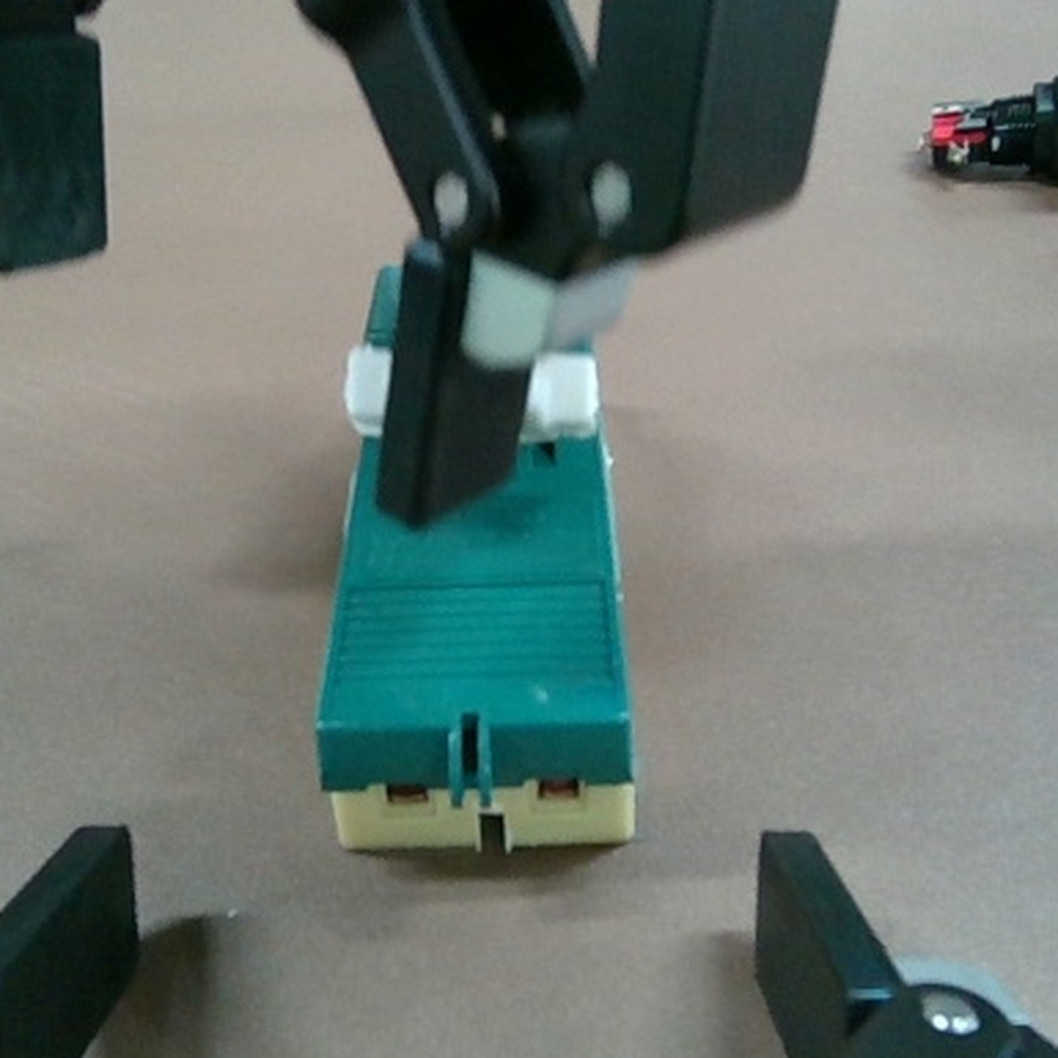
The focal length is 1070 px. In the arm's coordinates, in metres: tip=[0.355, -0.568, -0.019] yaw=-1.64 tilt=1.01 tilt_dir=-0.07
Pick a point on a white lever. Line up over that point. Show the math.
White lever: at (570, 391)
Spot straight below the gripper: (444, 892)
Offset right in the image ≈ 0.022 m
Offset up in the image ≈ 0.056 m
Image right, in the arm's axes = (cos(yaw), sin(yaw)) = (cos(-1.64), sin(-1.64)) = (-0.069, -0.998)
Image up, in the arm's axes = (-sin(yaw), cos(yaw)) = (0.998, -0.069)
Move = offset right × image right + offset up × image up = 0.022 × (-0.069, -0.998) + 0.056 × (0.998, -0.069) = (0.054, -0.026) m
New position = tip + move = (0.355, -0.568) + (0.054, -0.026) = (0.409, -0.594) m
Length of the move = √(0.054² + (-0.026)²) = 0.060 m
Already lined up (within 0.02 m)? 0.060 ≥ 0.02, so no
